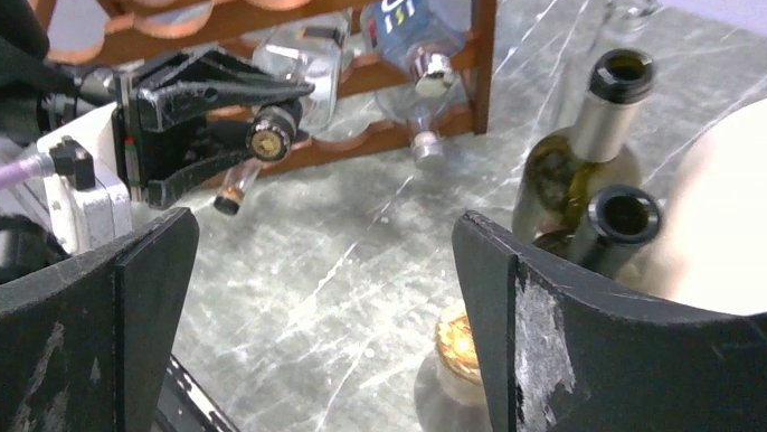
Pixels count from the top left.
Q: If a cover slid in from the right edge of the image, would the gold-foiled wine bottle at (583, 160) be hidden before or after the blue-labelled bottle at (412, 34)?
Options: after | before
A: before
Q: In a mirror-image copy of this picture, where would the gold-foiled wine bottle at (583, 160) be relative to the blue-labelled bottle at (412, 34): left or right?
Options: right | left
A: left
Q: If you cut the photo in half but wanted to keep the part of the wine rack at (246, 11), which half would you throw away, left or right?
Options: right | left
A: right
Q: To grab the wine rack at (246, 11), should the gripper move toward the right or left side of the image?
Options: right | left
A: left
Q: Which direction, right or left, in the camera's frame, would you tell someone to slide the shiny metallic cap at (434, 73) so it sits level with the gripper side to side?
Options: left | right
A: left
